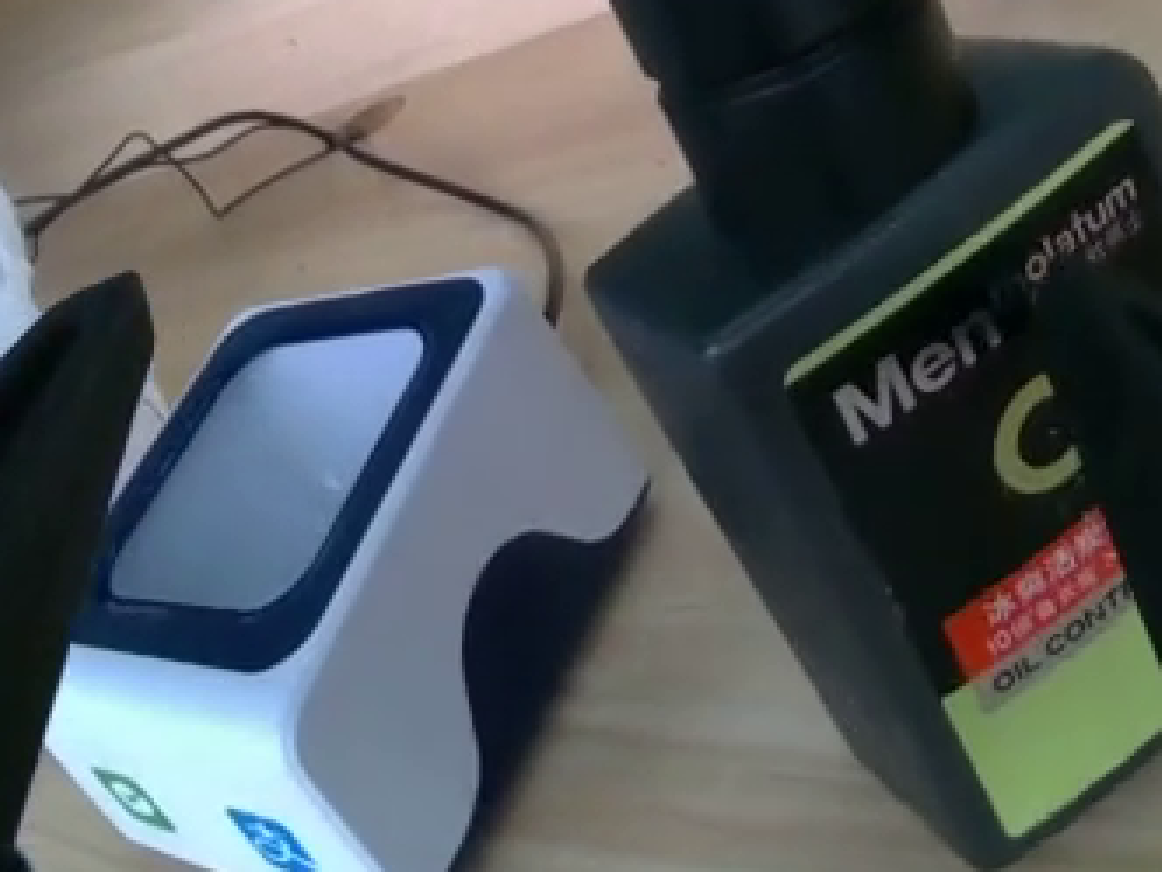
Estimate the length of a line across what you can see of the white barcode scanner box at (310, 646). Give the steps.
Actual size ≈ 12.7 cm
Opposite edges: (202, 864), (496, 275)
Size in the image = √((496 − 202)² + (864 − 275)²) = 658 px
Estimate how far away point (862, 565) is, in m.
0.129
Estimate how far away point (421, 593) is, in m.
0.198
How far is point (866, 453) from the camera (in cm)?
12.3
